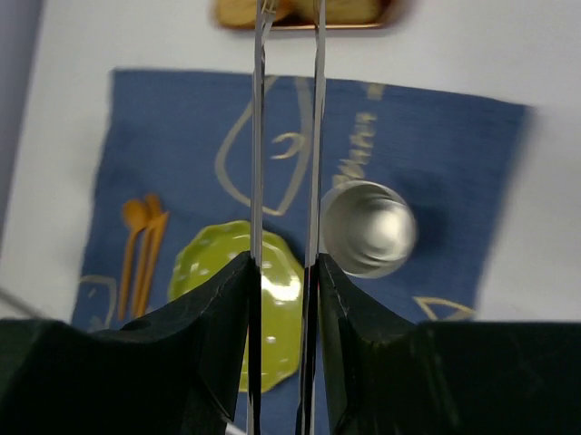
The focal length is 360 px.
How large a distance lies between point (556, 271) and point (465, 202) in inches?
3.61

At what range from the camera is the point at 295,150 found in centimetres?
40.2

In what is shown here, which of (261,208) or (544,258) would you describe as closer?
(544,258)

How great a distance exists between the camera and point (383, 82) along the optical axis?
0.364m

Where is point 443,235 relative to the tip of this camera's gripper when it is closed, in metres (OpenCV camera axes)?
(0.140, 0.000, 0.180)

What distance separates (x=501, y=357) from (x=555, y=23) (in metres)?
0.383

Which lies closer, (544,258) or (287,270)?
(544,258)

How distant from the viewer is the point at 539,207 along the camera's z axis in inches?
11.95

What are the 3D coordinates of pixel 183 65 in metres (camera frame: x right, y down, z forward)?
(-0.153, -0.201, 0.476)

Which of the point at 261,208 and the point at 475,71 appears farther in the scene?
the point at 261,208

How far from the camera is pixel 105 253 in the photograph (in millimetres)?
528

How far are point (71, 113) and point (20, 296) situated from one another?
1.103 feet

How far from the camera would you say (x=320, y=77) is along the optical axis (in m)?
0.382

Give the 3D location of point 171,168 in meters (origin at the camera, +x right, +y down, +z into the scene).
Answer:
(-0.170, -0.064, 0.476)

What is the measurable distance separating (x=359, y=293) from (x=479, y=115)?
0.284 metres

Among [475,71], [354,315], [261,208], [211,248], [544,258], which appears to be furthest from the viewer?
[211,248]

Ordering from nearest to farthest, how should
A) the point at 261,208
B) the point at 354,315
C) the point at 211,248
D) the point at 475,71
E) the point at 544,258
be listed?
the point at 354,315
the point at 544,258
the point at 475,71
the point at 261,208
the point at 211,248

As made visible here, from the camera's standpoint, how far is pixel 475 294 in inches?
12.61

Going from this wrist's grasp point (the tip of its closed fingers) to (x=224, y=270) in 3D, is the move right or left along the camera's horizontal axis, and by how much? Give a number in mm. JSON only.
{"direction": "left", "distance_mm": 19}

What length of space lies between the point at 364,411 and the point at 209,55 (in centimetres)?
48.2

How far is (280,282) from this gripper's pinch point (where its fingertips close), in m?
0.253

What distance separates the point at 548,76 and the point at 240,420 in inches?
18.55

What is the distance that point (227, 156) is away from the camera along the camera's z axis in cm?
43.9

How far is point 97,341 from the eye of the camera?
0.042 m

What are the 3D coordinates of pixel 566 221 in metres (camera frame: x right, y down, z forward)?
(0.224, 0.005, 0.295)

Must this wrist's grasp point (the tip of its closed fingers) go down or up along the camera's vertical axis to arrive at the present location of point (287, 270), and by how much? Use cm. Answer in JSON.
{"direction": "down", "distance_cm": 4.2}

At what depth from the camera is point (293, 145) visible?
1.320 ft
